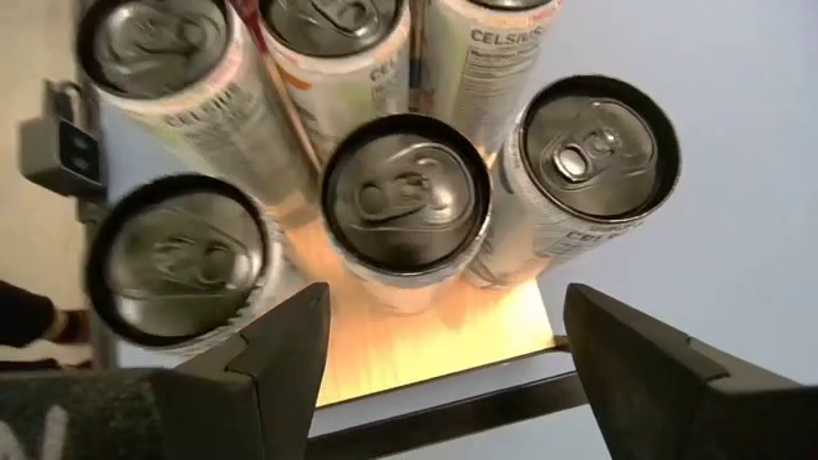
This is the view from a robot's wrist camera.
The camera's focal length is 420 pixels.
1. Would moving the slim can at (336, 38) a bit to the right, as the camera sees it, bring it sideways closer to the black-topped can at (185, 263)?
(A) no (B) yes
(A) no
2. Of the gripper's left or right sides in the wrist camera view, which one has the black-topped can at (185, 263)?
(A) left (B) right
(A) left
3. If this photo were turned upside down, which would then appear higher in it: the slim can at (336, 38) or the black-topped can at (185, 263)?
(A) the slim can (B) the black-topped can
(B) the black-topped can
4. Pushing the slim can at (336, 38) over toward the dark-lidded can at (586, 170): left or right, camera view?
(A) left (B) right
(B) right
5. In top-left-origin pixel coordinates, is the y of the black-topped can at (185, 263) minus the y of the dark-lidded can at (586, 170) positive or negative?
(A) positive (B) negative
(A) positive
